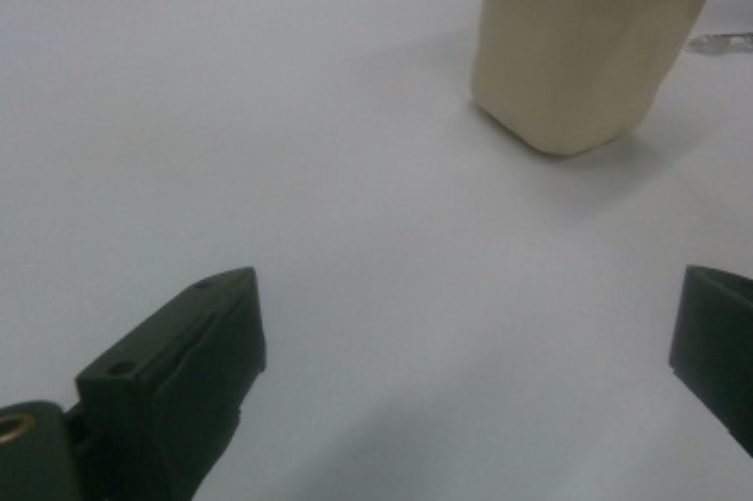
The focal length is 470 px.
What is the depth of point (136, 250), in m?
0.178
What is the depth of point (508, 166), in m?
0.239
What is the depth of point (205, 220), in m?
0.192
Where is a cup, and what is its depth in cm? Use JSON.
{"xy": [579, 69], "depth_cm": 20.2}
